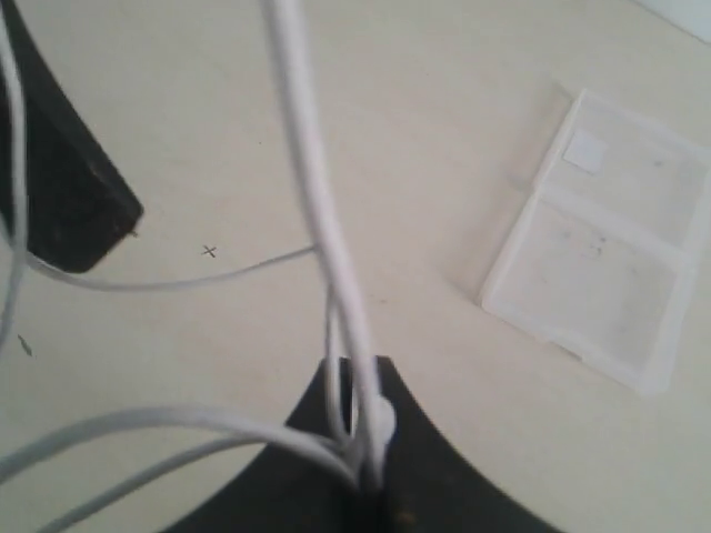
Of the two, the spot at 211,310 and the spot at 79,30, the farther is the spot at 79,30.
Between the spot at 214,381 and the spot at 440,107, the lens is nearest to the spot at 214,381.
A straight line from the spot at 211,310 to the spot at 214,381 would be 4.1 centimetres long.
